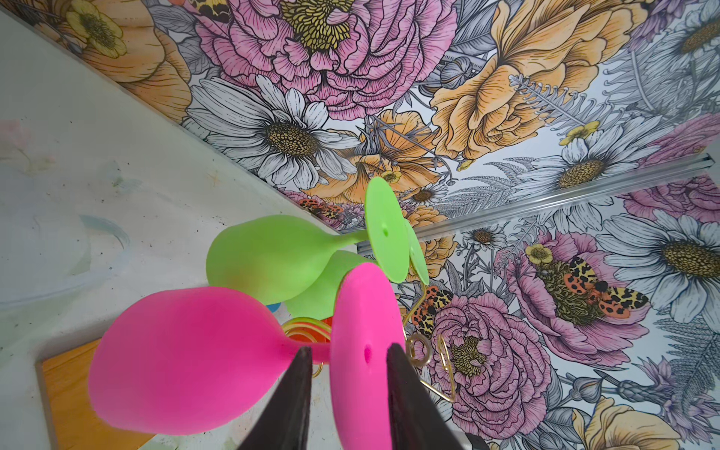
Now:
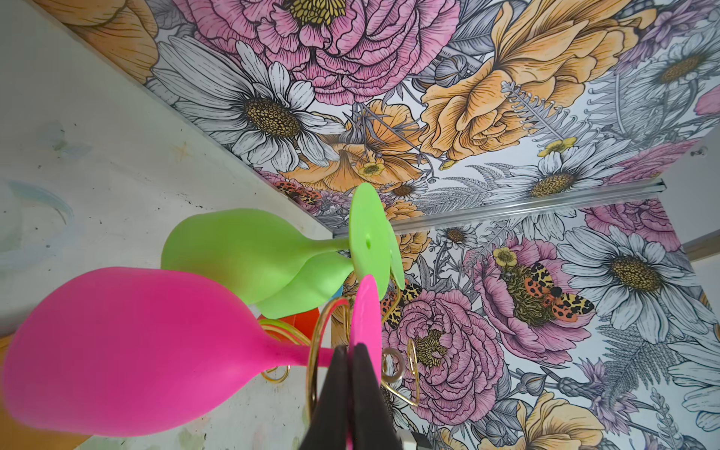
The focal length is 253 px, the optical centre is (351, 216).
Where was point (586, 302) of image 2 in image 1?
[638, 294]
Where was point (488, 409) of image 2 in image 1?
[540, 420]
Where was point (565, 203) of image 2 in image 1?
[599, 191]
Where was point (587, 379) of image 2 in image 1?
[652, 381]
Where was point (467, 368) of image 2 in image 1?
[510, 376]
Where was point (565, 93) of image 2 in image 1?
[578, 78]
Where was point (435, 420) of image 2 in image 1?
[481, 435]
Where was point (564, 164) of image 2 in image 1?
[590, 150]
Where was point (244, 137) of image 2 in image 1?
[267, 160]
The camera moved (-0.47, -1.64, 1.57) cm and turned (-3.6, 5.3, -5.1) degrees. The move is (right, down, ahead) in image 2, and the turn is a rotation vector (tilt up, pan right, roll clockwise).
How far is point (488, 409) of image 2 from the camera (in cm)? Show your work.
Same point in image 1: (540, 420)
Lens distortion: small, but non-square pixels can throw off triangulation
Estimated depth: about 66.8 cm
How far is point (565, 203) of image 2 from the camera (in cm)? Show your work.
Same point in image 1: (599, 191)
Lens distortion: small
Corrected for the turn = (599, 191) rotated by (3.6, -5.3, 5.1) degrees = (560, 197)
Parallax in y = 197 - 203 = -6 px, too small to triangulate
Estimated depth: about 74.6 cm
